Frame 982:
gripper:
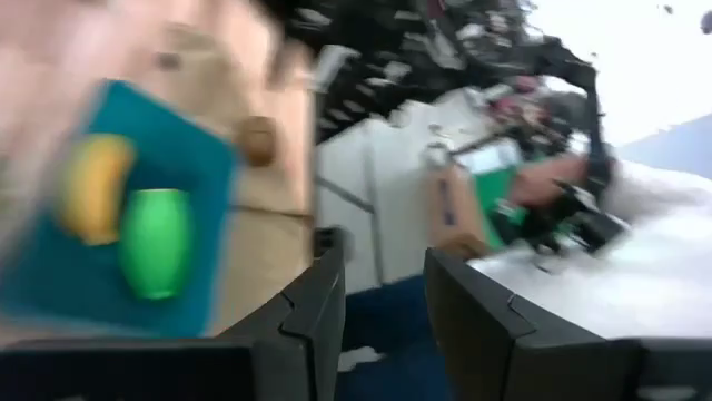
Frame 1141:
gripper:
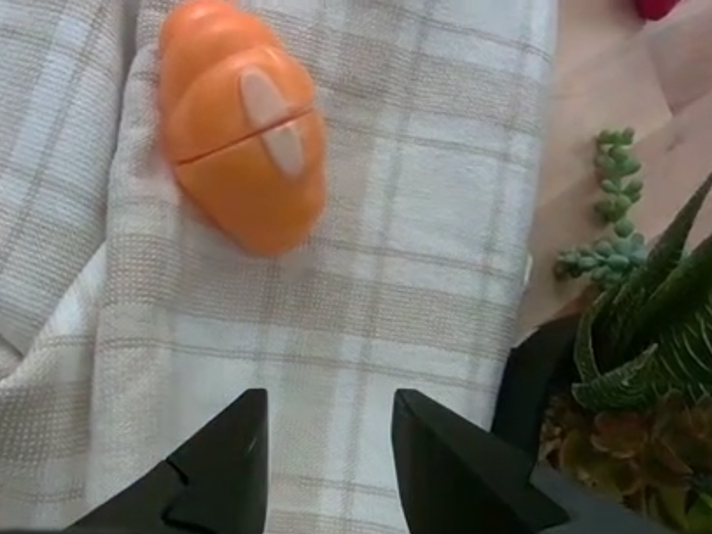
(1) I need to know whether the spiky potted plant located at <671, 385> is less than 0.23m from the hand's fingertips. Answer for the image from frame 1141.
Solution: Yes.
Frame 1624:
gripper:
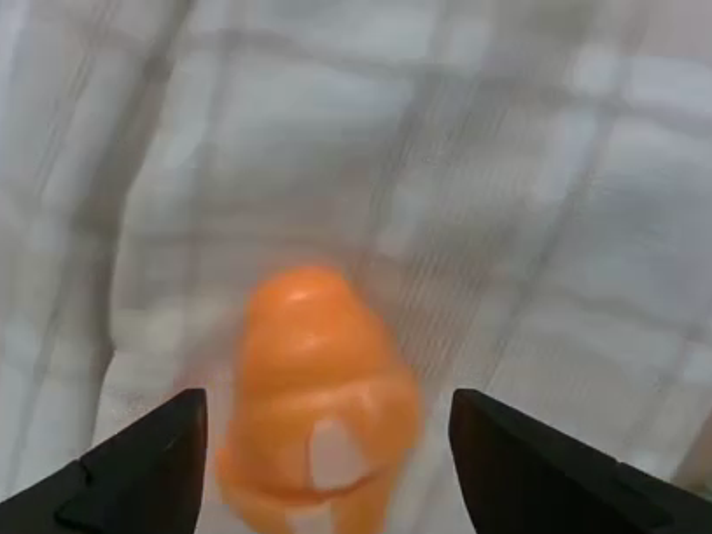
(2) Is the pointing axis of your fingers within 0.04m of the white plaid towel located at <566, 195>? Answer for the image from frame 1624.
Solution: No.
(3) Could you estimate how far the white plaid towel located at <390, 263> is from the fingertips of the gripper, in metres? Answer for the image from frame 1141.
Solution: 0.097
